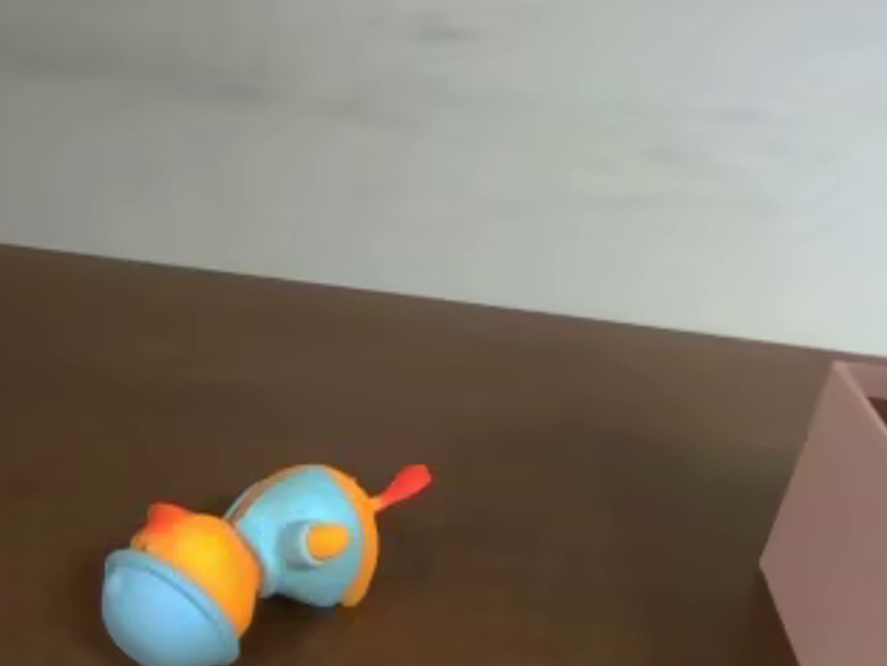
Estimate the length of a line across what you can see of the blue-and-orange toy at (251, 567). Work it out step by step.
Physical size ≈ 9.8 cm
Edge pixels: (104, 608), (377, 533)
Size in pixels = √((377 - 104)² + (608 - 533)²) = 283 px
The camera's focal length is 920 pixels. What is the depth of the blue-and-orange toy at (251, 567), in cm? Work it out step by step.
Depth = focal length · physical size / size in pixels = 920 · 9.8 / 283 = 31.9 cm
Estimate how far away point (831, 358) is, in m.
0.62
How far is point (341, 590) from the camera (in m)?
0.34
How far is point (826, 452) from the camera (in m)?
0.36
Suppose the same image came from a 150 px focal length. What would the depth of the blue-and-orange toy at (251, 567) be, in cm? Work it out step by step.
Depth = focal length · physical size / size in pixels = 150 · 9.8 / 283 = 5.2 cm
